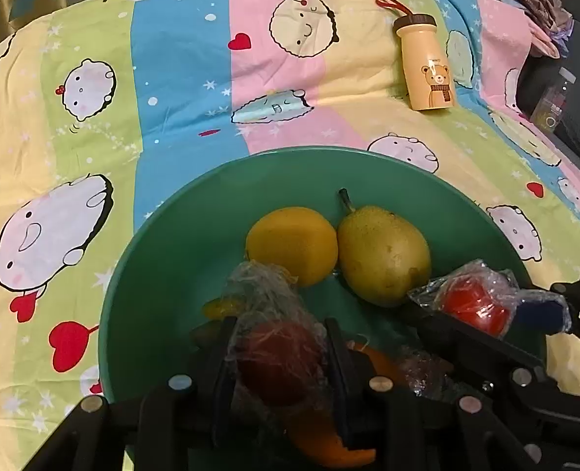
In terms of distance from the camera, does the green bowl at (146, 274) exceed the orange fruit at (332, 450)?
yes

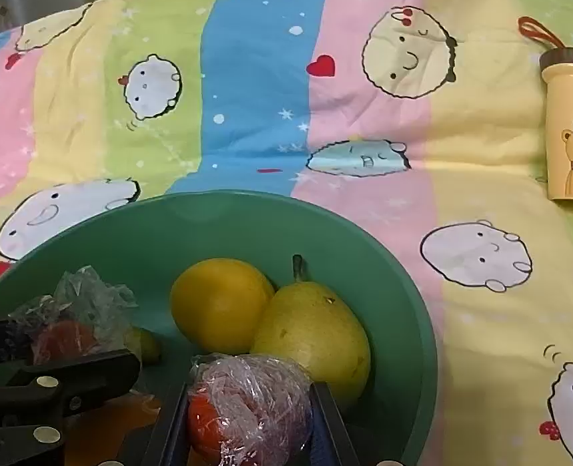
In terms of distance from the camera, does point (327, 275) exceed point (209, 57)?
no

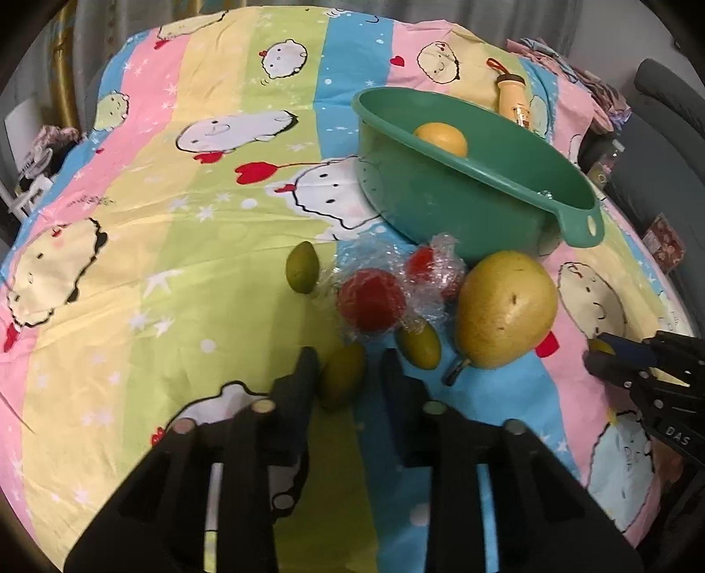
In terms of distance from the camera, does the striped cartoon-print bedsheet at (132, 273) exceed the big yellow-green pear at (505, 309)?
yes

